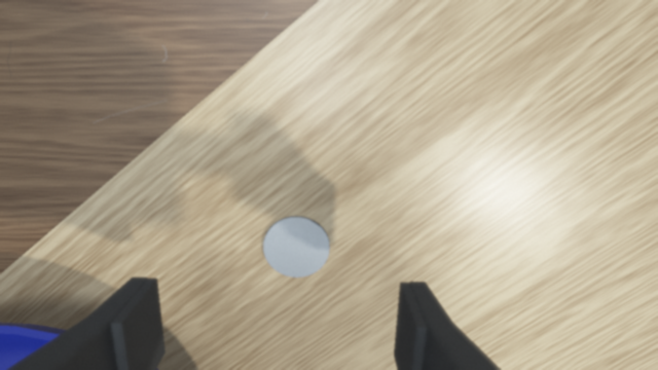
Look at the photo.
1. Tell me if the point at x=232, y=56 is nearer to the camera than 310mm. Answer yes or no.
Yes.
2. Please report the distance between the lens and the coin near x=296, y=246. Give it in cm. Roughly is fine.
15cm.
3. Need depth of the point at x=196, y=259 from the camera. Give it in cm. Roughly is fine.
15cm.
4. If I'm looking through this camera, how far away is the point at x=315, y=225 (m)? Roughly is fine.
0.14m.
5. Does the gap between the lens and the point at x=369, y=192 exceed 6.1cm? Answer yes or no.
Yes.
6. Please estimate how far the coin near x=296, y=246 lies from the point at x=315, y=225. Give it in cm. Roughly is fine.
1cm.
